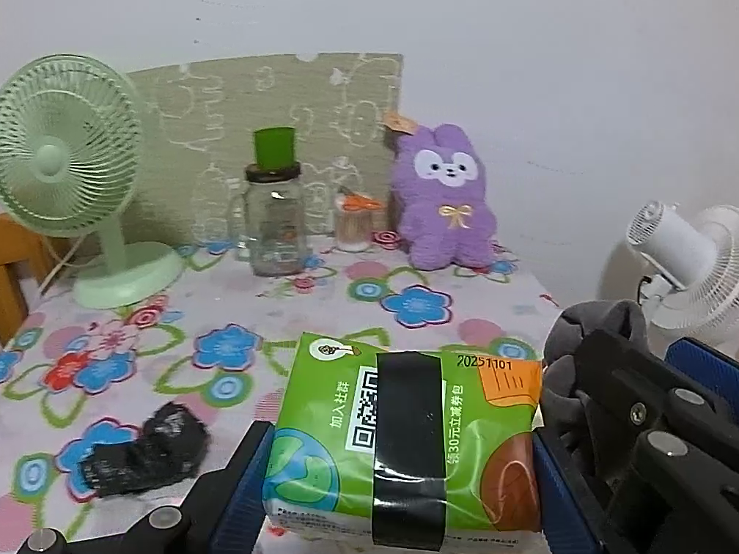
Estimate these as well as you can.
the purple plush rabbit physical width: 11.6cm.
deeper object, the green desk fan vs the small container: The small container.
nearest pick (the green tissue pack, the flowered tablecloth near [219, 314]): The green tissue pack.
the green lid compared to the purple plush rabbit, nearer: The green lid.
